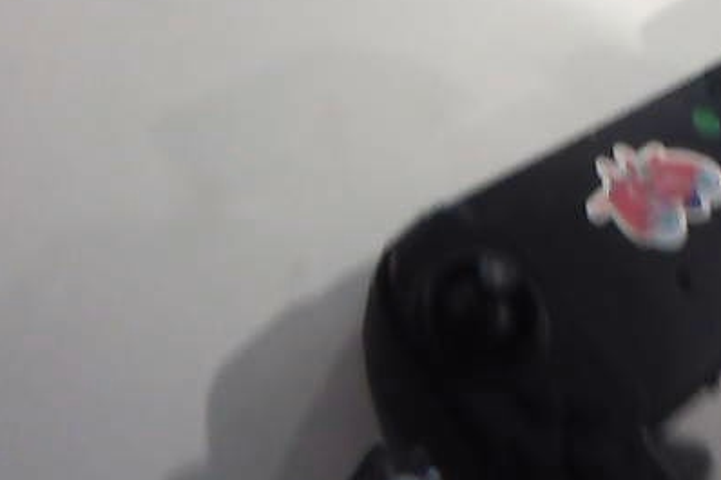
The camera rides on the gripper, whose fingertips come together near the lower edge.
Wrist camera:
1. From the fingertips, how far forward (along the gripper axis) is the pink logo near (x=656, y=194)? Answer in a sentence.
The gripper's remaining advance to be level with the pink logo near (x=656, y=194) is 15.2 centimeters.
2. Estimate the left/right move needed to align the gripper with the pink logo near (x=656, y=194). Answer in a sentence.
The lateral move that lines the hand up with the pink logo near (x=656, y=194) is 6.4 centimeters right.
